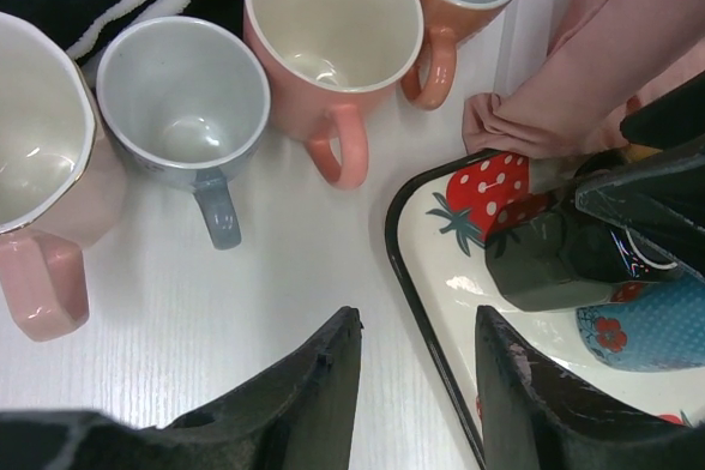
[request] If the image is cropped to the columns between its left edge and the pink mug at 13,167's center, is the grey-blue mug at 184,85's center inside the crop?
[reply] no
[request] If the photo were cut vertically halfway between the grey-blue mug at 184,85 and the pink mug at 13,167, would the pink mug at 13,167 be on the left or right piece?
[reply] left
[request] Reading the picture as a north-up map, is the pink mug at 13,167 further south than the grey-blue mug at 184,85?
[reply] yes
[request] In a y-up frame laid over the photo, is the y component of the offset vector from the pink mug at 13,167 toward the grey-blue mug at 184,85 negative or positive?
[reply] positive
